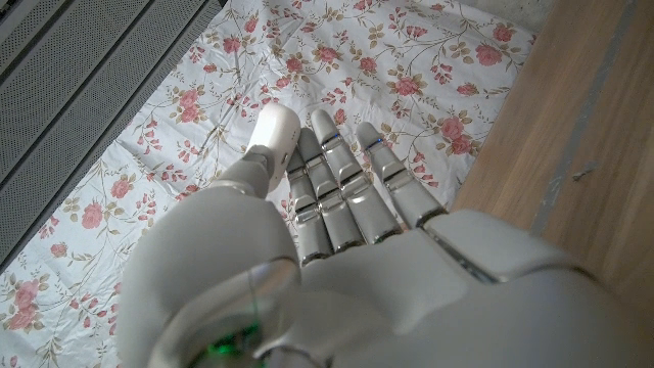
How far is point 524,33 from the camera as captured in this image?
1.987 ft

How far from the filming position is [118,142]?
635 mm

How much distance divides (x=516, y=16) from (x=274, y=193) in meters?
0.872

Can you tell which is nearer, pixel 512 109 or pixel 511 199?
pixel 511 199

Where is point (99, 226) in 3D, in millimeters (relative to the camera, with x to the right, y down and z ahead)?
(-561, 85, 574)

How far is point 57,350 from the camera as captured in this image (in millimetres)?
503

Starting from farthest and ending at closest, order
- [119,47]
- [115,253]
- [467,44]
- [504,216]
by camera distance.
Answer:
[119,47], [467,44], [115,253], [504,216]

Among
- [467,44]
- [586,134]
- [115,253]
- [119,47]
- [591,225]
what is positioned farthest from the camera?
[119,47]

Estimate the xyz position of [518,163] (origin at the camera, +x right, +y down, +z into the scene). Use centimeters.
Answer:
(29.2, -3.7, 33.8)

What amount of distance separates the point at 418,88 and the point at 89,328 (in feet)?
3.131

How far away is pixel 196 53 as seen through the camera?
0.702 meters

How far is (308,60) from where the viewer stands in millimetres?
661

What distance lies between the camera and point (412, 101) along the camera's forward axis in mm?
604

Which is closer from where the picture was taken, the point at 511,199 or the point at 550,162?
the point at 550,162

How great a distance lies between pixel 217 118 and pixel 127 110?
3.315 feet

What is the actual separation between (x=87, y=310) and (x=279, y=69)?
2.351 ft

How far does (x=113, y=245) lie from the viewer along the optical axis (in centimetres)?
55.8

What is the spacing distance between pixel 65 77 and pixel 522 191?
162.1cm

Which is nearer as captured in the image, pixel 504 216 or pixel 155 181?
pixel 504 216

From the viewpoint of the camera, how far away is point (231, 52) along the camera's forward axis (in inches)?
27.20

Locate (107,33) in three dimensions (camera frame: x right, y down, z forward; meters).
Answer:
(-0.989, -0.666, 1.052)

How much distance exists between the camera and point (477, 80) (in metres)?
0.585

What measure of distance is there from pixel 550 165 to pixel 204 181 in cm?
66.6
